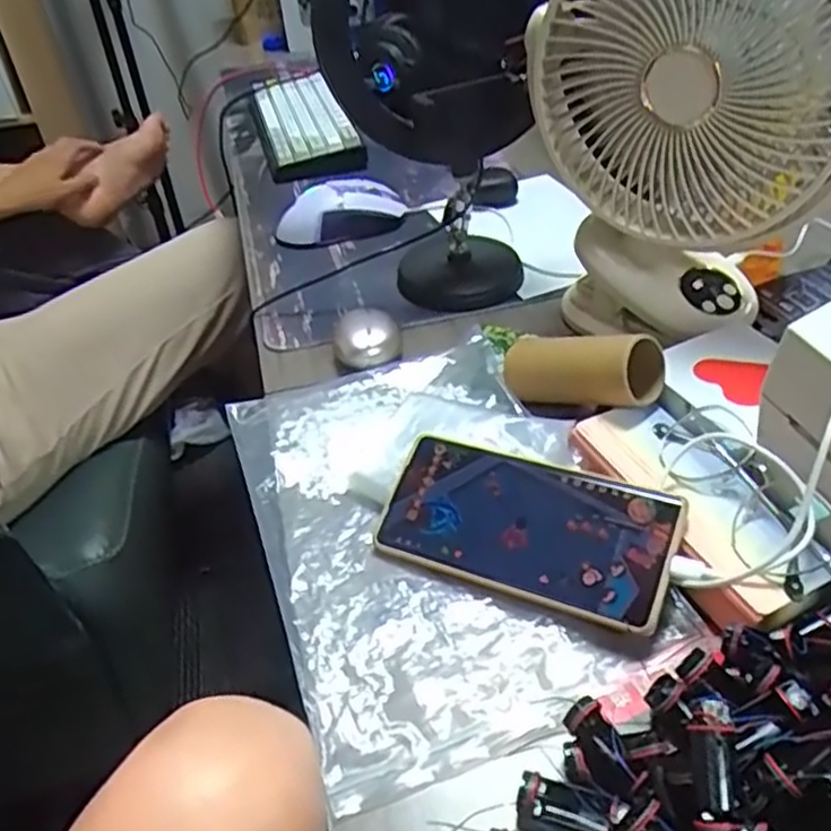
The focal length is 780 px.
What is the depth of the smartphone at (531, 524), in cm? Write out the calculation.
Edges: (391, 492), (670, 570)
Physical size across the line of sight ≈ 15.8 cm
Apparent size = √((670 − 391)² + (570 − 492)²) = 290 px
Distance = focal length × physical size ÷ apparent size = 780 × 15.8 ÷ 290 = 42.5 cm
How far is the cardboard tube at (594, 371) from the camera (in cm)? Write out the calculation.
Edges: (502, 371), (665, 371)
Physical size across the line of sight ≈ 10.4 cm
Apparent size = 665 − 502 = 163 px
Distance = focal length × physical size ÷ apparent size = 780 × 10.4 ÷ 163 = 49.8 cm
